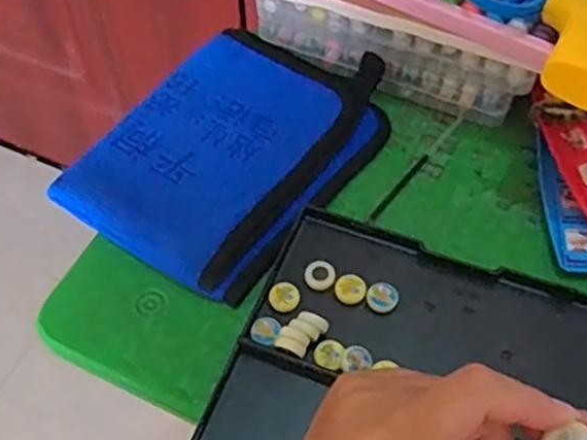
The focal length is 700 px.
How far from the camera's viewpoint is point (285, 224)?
17.32 inches

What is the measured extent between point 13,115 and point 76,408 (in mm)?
617

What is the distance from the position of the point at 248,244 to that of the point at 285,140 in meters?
0.085

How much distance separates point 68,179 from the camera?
46.1cm

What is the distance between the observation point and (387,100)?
51.6 centimetres

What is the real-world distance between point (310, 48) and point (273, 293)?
0.705 feet

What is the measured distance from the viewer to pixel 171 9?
88.5 cm

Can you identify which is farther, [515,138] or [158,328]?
[515,138]

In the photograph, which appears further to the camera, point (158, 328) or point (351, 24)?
point (351, 24)

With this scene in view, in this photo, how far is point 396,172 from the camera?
47.6 centimetres

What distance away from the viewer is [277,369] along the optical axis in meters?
0.385

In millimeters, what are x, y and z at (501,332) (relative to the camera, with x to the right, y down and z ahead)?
(118, 64, 403)

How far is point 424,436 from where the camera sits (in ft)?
0.721

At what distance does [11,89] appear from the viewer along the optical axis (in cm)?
127.9

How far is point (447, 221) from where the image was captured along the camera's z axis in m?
0.454

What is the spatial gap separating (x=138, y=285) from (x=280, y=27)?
22.8cm

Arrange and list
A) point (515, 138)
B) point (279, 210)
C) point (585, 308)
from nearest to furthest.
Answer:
point (585, 308) < point (279, 210) < point (515, 138)

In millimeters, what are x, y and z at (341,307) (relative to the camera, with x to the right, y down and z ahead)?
(28, 51, 409)

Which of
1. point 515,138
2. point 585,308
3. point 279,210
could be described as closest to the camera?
point 585,308

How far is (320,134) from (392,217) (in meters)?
0.076

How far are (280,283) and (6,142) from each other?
1.124m

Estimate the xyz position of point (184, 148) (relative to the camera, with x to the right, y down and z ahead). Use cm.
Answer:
(-7.3, -4.7, 47.5)

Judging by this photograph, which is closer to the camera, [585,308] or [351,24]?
[585,308]
